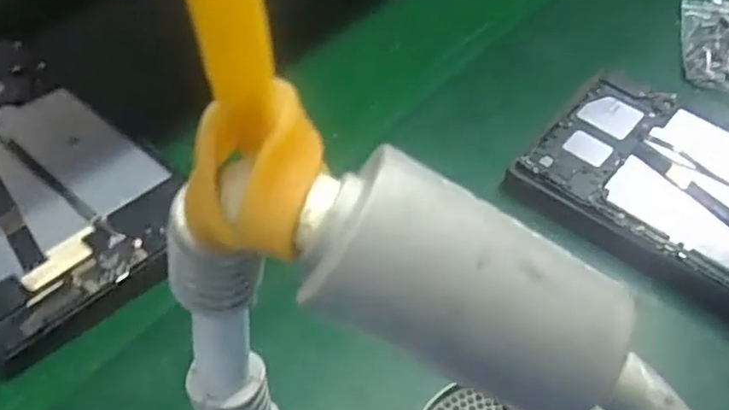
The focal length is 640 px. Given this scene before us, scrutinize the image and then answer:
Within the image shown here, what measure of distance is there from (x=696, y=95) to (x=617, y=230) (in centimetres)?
20.2

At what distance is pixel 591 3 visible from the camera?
2.064 ft

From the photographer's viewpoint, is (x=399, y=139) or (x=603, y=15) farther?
(x=603, y=15)

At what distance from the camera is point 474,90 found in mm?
535

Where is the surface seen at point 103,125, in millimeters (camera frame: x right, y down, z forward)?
(-177, -54, 486)

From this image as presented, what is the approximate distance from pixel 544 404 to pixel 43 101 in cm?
40.6

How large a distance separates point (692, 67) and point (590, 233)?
228mm

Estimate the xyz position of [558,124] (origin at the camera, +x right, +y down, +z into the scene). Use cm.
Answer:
(14.7, -6.2, 47.9)

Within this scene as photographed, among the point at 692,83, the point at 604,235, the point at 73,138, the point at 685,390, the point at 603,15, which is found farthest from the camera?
the point at 603,15

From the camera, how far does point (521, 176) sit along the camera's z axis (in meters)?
0.45

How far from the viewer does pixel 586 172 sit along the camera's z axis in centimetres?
44.5

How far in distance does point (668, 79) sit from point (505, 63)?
144 millimetres

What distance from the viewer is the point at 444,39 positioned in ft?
1.89

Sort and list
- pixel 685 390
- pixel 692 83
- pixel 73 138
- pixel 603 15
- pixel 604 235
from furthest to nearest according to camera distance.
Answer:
pixel 603 15
pixel 692 83
pixel 73 138
pixel 604 235
pixel 685 390

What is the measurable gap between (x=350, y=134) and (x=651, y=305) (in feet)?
0.85

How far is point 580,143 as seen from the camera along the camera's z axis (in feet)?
1.52

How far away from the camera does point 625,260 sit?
0.42 m

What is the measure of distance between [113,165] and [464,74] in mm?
276

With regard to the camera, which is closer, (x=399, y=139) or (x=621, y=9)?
(x=399, y=139)

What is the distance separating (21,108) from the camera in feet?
1.64

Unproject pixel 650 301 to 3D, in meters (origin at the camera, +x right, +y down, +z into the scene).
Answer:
(0.191, 0.064, 0.406)

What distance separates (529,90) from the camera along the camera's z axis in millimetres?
526

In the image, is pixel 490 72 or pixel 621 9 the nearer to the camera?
pixel 490 72
